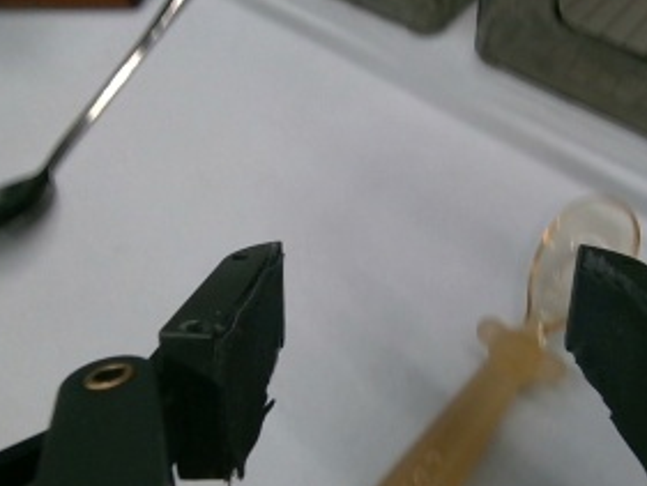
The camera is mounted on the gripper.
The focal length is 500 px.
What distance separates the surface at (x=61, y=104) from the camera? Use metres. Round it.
Its depth is about 0.25 m.
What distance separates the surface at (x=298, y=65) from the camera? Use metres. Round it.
Its depth is about 0.23 m.
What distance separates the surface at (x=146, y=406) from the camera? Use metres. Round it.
Its depth is about 0.06 m.
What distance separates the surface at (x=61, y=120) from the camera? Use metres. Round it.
Its depth is about 0.24 m.
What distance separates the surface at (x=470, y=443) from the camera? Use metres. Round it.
Its depth is about 0.13 m.
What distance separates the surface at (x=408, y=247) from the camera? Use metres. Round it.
Its depth is about 0.17 m.
